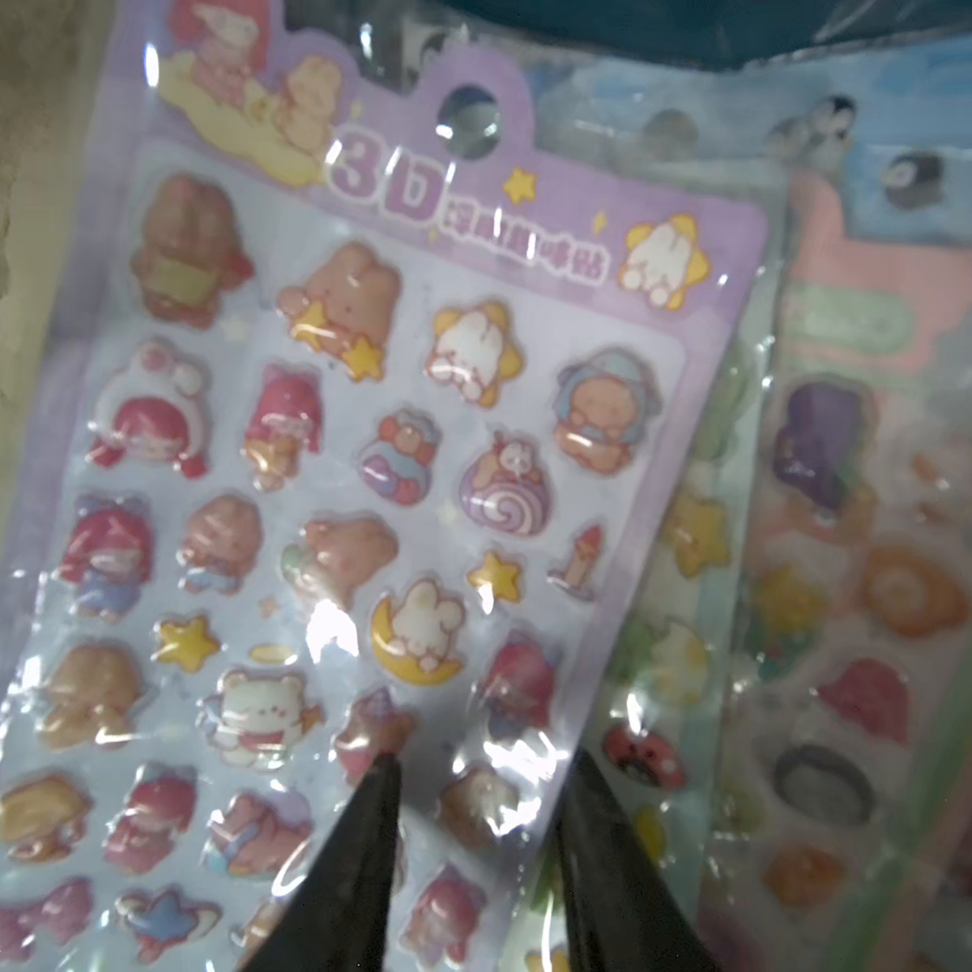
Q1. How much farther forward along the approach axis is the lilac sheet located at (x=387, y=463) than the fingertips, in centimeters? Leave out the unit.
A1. 2.4

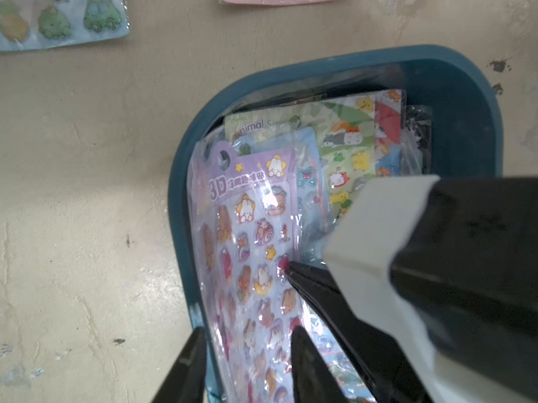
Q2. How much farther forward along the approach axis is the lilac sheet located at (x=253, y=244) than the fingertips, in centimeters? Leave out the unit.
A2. 6.2

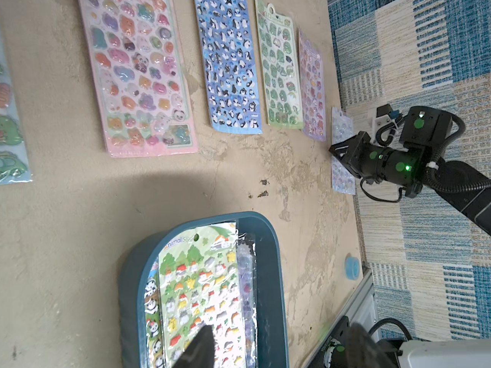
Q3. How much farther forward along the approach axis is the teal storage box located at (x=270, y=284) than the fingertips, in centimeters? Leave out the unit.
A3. 16.3

